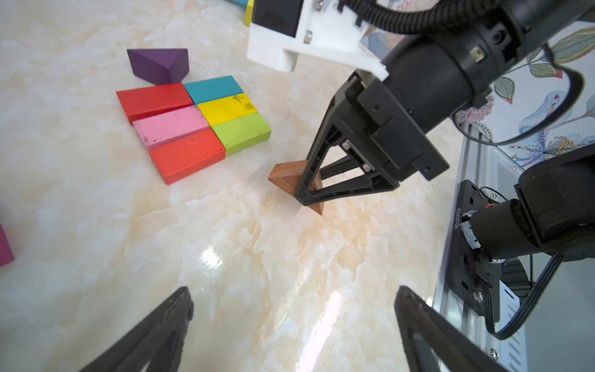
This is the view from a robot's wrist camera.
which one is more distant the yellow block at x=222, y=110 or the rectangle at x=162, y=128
The yellow block is deeper.
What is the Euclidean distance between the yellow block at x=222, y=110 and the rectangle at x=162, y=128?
Estimated: 6.2 cm.
